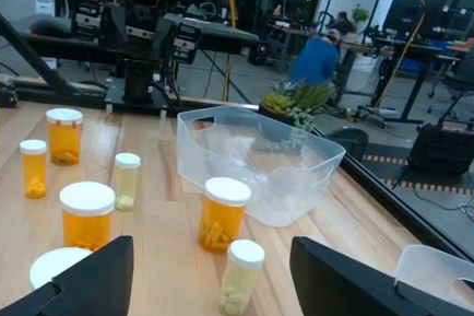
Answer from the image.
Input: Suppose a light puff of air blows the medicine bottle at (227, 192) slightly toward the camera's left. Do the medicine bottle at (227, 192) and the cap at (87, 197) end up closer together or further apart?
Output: closer together
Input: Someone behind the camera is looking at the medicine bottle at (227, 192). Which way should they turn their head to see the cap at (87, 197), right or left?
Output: left
